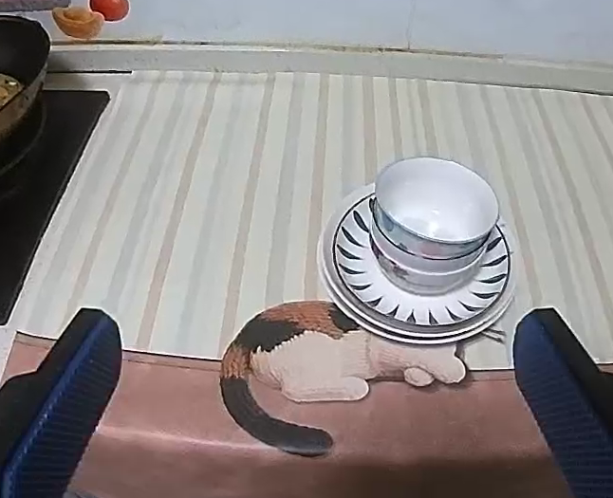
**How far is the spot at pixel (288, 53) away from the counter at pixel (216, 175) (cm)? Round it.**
approx 23 centimetres

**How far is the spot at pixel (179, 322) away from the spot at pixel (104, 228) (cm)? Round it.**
approx 16 centimetres

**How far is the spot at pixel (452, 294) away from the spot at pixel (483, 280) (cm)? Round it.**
approx 4 centimetres

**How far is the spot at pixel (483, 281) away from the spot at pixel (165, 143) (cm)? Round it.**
approx 42 centimetres

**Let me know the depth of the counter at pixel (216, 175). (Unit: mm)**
Depth: 682 millimetres.

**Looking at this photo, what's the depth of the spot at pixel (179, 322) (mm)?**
About 553 millimetres from the camera.

